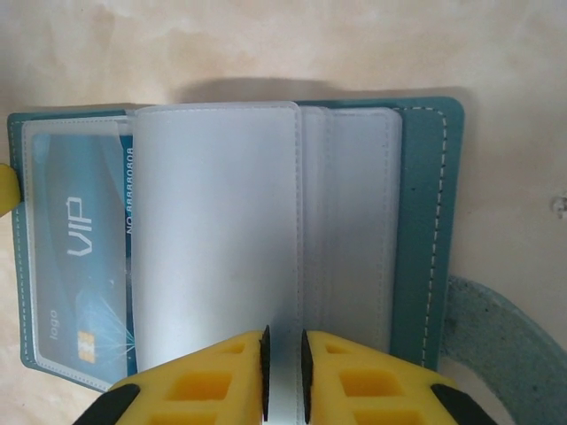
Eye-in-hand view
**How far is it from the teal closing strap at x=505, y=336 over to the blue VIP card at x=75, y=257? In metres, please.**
0.134 metres or so.

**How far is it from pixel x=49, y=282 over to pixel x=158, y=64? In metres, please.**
0.091 metres or so.

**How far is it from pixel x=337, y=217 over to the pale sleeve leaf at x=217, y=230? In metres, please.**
0.032 metres or so.

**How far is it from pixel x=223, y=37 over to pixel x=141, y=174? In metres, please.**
0.048 metres or so.

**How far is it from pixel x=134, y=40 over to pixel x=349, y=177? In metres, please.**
0.088 metres or so.

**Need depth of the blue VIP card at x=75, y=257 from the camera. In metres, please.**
Approximately 0.123 metres.

